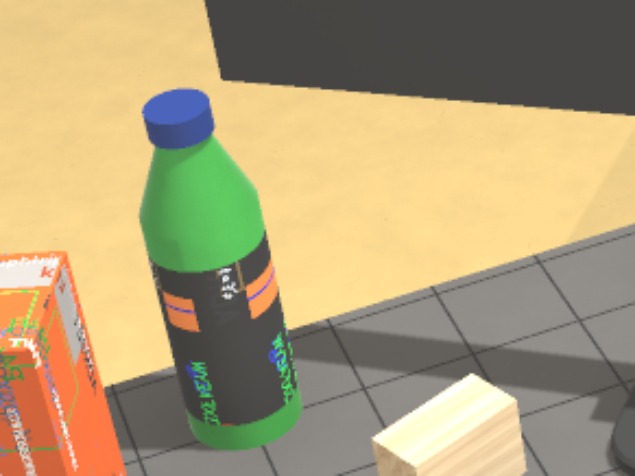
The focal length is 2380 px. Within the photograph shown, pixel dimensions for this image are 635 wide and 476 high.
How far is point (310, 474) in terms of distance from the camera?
1.108 meters

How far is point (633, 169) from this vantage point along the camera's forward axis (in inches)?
115.23

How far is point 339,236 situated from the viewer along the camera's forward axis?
290.9 centimetres

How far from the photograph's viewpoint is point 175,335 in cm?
110.5
